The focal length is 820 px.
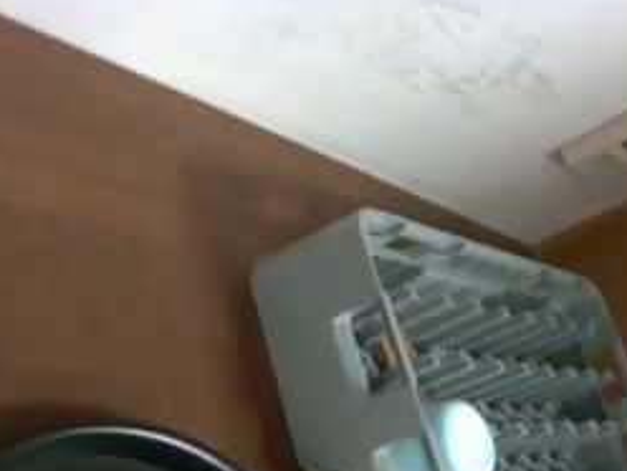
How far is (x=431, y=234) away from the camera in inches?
26.54

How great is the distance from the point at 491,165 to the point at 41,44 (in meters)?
0.54

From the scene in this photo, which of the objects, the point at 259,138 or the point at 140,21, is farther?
the point at 259,138

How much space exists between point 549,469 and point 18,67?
0.56 m

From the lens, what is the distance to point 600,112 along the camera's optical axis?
0.90m

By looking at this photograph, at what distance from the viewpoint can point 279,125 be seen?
2.490 ft

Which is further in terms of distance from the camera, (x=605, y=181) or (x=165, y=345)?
(x=605, y=181)

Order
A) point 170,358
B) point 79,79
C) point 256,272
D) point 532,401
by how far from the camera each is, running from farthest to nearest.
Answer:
point 532,401 → point 256,272 → point 79,79 → point 170,358

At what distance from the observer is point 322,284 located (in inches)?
23.53

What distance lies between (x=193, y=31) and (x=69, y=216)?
0.18m

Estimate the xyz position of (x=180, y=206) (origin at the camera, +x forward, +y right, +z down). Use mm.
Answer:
(608, -100, -21)

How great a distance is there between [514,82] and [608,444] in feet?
1.23

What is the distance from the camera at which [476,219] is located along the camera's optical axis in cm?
106.5

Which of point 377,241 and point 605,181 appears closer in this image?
point 377,241

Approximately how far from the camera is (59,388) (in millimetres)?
444

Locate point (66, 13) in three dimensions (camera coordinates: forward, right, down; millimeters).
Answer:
(565, -171, -152)

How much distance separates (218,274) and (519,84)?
37.2cm

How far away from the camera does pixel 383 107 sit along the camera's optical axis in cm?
78.2

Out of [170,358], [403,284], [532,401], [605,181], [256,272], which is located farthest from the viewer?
[605,181]

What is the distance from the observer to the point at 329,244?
603mm

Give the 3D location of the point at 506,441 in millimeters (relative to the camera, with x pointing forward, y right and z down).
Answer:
(729, 167, 181)

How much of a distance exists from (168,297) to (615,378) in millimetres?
579

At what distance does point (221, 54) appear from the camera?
0.65 meters
